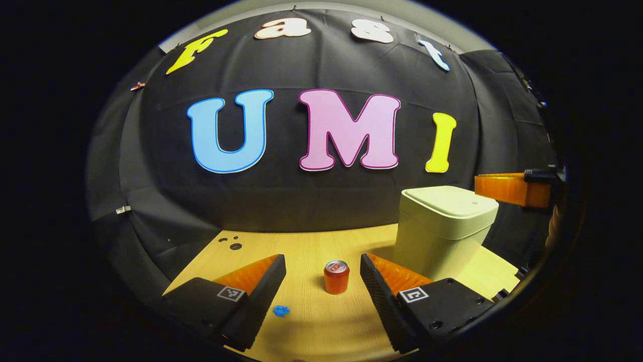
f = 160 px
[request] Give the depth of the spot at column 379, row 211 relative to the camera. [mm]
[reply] 634 mm.
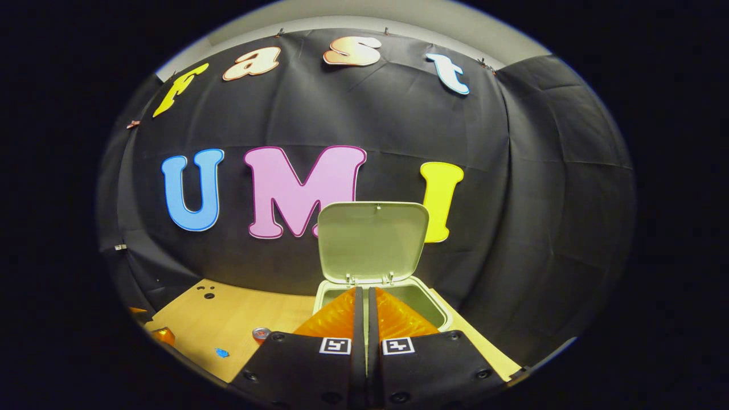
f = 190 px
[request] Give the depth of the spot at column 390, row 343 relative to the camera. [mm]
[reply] 63 mm.
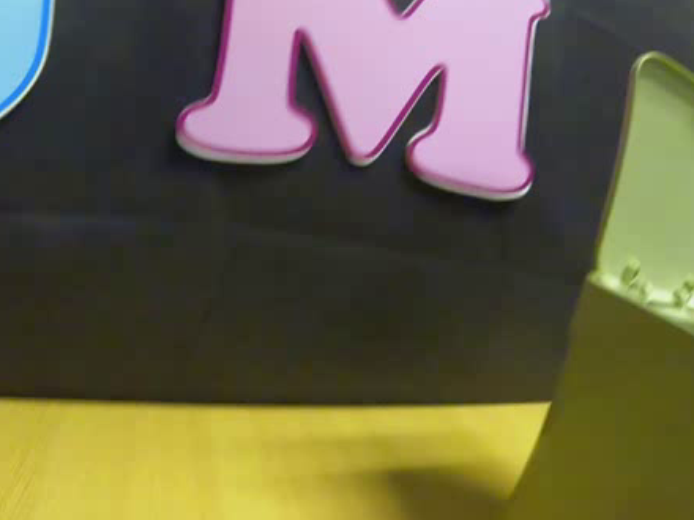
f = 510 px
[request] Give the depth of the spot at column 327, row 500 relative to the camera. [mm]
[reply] 429 mm.
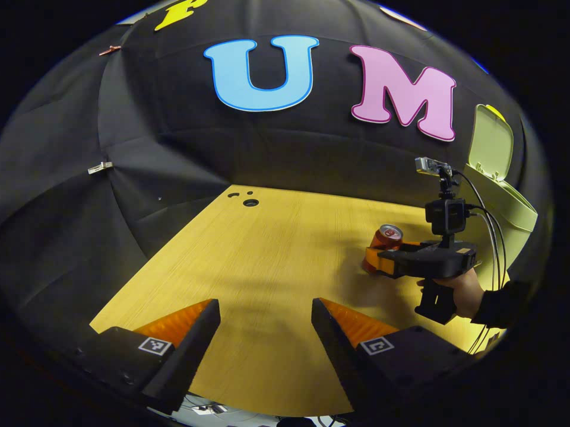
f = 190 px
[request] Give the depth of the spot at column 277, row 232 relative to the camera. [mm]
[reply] 508 mm.
